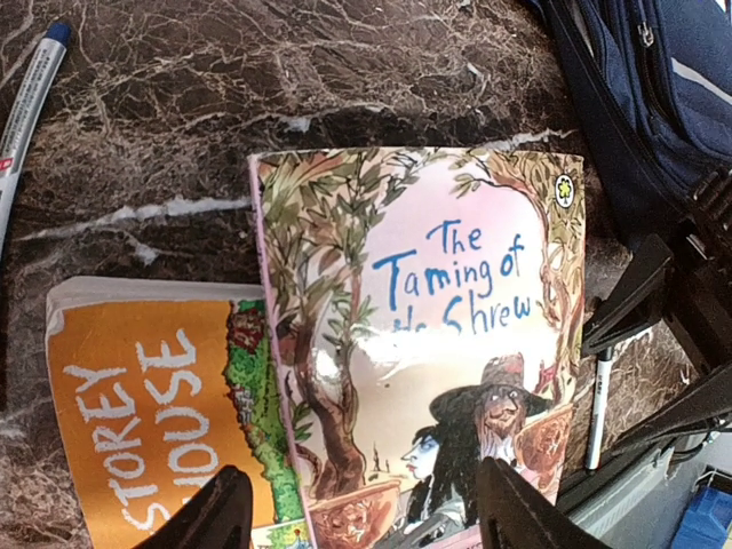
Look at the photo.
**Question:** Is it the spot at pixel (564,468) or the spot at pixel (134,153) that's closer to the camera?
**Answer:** The nearer one is the spot at pixel (134,153).

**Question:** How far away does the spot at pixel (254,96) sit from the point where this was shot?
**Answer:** About 13 cm.

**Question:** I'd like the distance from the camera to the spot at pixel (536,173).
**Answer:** That's 13 cm.

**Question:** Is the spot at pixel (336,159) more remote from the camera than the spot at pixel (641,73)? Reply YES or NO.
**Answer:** NO

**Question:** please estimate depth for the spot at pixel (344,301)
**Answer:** Estimated at 11 cm.

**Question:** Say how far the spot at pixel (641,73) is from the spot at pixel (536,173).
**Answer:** 14 cm or so.

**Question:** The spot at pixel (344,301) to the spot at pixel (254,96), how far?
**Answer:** About 8 cm.

